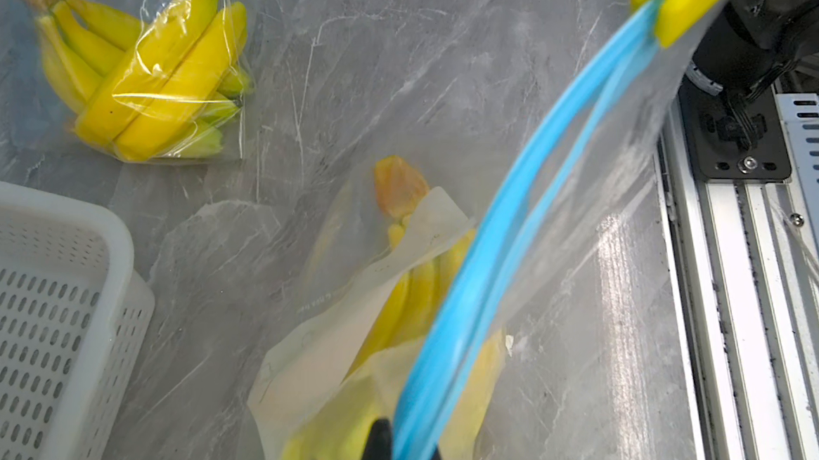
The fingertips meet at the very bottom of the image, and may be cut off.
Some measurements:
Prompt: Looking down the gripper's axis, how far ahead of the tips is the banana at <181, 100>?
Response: 0.279 metres

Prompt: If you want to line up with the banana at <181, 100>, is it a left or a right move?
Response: Left

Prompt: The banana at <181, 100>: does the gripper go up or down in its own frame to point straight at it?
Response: Down

